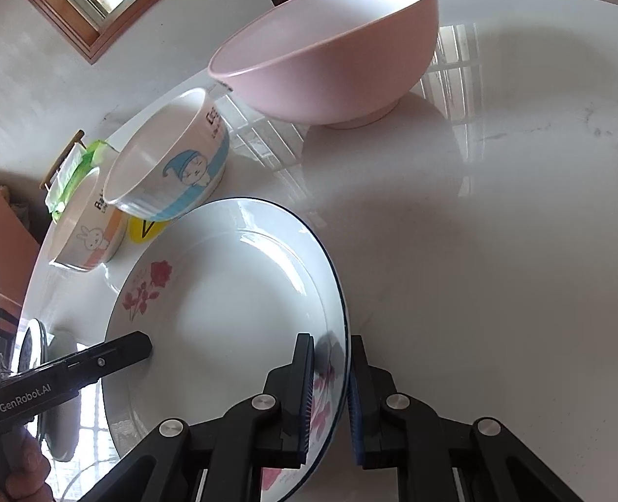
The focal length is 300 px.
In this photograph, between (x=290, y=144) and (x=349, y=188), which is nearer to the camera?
(x=349, y=188)

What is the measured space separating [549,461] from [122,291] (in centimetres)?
25.4

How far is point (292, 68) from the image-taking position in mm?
116

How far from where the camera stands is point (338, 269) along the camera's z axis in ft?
0.487

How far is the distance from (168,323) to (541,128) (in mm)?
267

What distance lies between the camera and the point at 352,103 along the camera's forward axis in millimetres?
142

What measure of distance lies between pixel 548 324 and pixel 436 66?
206 mm

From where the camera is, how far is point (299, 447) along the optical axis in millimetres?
65

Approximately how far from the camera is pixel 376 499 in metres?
0.090

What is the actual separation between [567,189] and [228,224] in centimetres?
19.1

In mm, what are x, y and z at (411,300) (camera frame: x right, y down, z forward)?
(45, 22, 125)

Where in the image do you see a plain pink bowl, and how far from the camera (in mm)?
[332,57], 110 mm

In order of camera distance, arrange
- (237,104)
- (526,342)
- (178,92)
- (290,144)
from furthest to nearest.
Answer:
(178,92) > (237,104) > (290,144) > (526,342)

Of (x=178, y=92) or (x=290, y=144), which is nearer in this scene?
(x=290, y=144)

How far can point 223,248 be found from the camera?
0.178 m

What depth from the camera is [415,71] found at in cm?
13.3

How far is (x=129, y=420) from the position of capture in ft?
0.460

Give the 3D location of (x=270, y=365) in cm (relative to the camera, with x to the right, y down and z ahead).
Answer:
(-1.9, 5.5, 13.8)
